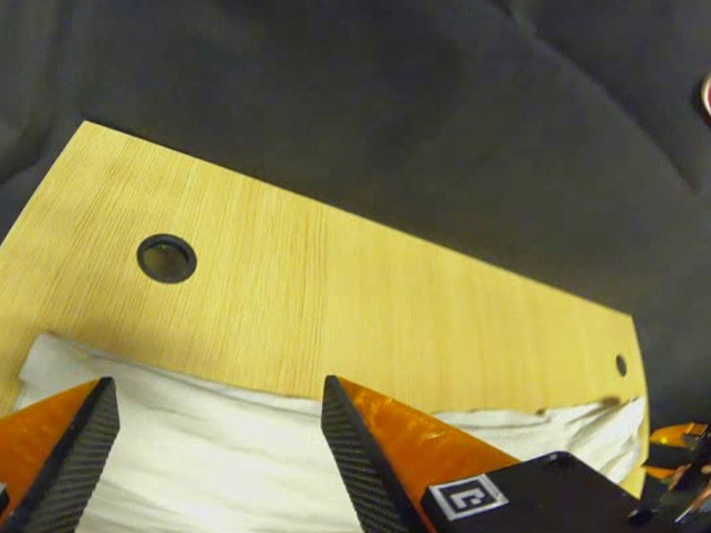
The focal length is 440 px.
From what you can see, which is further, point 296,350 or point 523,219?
point 523,219

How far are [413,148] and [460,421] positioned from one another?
331 mm

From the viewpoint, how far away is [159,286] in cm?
34.5

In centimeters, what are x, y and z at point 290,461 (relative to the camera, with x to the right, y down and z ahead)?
(-4.0, 18.3, 31.9)

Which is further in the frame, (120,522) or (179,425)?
(179,425)

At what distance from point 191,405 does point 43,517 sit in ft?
0.842

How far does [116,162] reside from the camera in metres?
0.389

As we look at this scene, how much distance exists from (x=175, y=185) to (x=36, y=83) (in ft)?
0.634

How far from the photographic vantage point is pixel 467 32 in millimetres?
277

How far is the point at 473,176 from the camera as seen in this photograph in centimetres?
43.8

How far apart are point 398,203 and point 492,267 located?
23.1cm

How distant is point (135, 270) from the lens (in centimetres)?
33.9

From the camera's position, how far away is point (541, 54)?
11.10 inches

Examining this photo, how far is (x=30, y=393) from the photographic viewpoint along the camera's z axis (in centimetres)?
22.8

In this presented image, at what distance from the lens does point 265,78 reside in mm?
341

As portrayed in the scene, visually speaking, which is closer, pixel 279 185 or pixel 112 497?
pixel 112 497

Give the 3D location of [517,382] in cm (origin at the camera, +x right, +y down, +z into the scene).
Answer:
(23.0, 17.9, 53.8)

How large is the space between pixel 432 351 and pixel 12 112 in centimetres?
51.1

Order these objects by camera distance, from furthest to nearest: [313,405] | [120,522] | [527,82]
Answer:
[313,405] > [527,82] > [120,522]

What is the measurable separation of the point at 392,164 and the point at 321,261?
5.51 inches

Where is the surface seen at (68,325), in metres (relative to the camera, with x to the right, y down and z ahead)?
(-0.217, 0.060, 0.277)

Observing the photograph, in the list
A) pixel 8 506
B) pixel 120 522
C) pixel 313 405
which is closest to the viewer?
pixel 8 506

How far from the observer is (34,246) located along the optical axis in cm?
28.9
